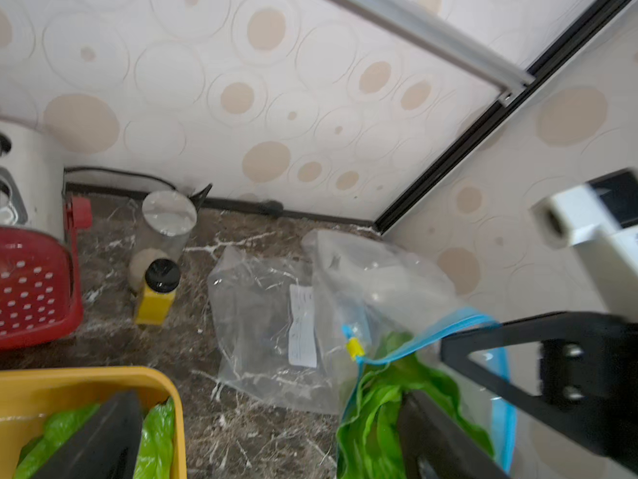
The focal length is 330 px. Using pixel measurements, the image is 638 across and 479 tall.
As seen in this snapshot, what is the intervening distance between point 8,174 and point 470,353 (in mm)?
404

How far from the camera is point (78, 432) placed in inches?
2.76

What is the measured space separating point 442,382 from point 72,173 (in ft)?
1.969

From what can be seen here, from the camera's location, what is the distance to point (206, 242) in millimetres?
585

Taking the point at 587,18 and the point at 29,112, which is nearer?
the point at 29,112

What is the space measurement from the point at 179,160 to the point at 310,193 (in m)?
0.327

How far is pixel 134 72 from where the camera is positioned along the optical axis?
430 millimetres

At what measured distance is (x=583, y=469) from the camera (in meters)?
0.656

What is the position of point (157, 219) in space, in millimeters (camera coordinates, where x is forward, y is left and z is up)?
(371, 199, 23)

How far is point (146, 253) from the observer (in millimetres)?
396

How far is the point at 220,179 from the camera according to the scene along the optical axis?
0.656 metres

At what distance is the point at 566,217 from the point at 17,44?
58.3cm

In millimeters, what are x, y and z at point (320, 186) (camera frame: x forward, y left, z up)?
(788, 3, 122)

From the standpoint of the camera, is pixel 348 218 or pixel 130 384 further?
pixel 348 218

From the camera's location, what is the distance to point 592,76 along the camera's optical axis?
2.187 feet

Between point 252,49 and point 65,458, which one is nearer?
point 65,458

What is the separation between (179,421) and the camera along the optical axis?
1.134ft

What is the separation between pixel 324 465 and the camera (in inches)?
19.32

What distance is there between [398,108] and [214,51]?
15.19 inches

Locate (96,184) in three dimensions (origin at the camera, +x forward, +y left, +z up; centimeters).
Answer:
(52.6, 40.2, 9.3)

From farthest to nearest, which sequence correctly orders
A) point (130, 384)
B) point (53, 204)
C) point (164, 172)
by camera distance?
point (164, 172)
point (130, 384)
point (53, 204)

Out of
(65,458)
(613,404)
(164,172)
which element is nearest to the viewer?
(65,458)
